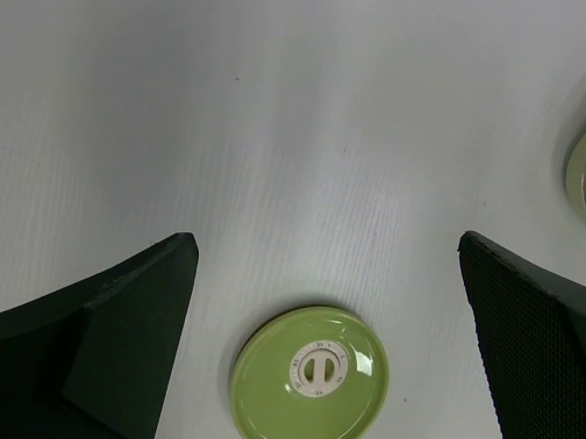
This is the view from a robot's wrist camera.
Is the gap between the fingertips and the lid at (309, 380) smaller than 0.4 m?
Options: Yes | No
Yes
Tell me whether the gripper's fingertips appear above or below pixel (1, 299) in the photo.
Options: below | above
above
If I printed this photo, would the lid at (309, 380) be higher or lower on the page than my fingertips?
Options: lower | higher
lower
